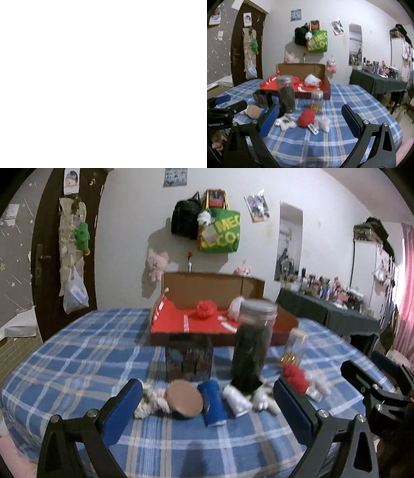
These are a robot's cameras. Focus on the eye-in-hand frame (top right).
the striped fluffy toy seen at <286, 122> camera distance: 20.9 centimeters.
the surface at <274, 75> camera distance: 53.2 centimeters.
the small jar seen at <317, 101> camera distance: 25.7 centimeters.
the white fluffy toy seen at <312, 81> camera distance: 49.2 centimeters.
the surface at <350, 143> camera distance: 13.8 centimeters.
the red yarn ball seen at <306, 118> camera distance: 21.0 centimeters.
